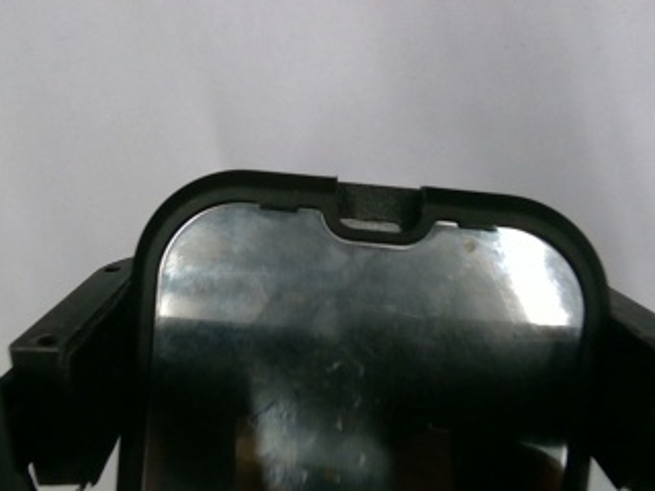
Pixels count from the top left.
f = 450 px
**Question:** At what distance from the camera does the black-rimmed glossy case at column 369, row 307 appear?
**Answer:** Close to 68 mm.

**Question:** Using depth, how far is point column 525, row 136 from the black-rimmed glossy case at column 369, row 307?
**Answer:** It comes to 121 mm.

**Question:** Which is nearer in depth, point column 525, row 136 or point column 516, row 402?
**Answer:** Point column 516, row 402 is the nearer one.

**Question:** At what distance from the camera does point column 234, row 91 appear?
**Answer:** I'd estimate 153 mm.

**Question:** Let me check the distance from point column 168, row 252 to point column 160, row 420.
**Answer:** I get 26 mm.

**Question:** point column 498, row 387 further than 30 mm from cam
**Answer:** Yes.

**Question:** camera to point column 168, row 252 distance pls
**Answer:** It's roughly 67 mm from the lens.

**Question:** Please tell me the depth of point column 273, row 201 as seen from the camera.
**Answer:** Around 68 mm.

